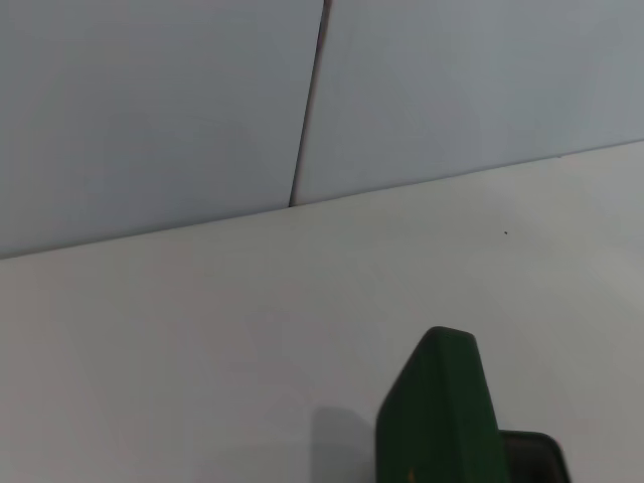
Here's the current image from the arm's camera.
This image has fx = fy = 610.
Tell me the distance from the viewpoint to the grey wall panels located at column 151, row 101. Report lengths in inches. Return JSON.
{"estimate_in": 12.2}

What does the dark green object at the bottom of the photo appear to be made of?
The dark green object appears to be made of plastic.

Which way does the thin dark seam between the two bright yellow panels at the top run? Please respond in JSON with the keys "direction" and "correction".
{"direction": "roughly vertical, with a slight slant", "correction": "The panels are pale grey, not bright yellow."}

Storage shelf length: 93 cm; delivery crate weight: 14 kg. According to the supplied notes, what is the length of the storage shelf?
The storage shelf is 93 cm long according to the notes.

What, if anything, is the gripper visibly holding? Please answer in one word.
Nothing

How far is the point at column 375, row 441 from me, looking through this camera in inches? Return JSON.
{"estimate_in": 10.7}

